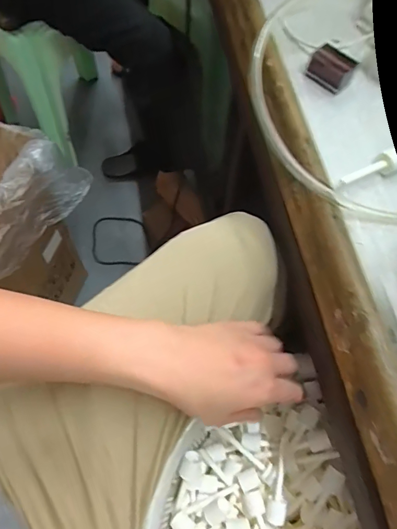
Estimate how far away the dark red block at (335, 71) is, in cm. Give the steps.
Edge pixels: (311, 56), (350, 81)
True span ≈ 4.2 cm
Span in pixels = √((350 − 311)² + (81 − 56)²) = 46 px
Focal length ≈ 410 px
Depth = focal length × true span ÷ span in pixels = 410 × 4.2 ÷ 46 = 37.4 cm
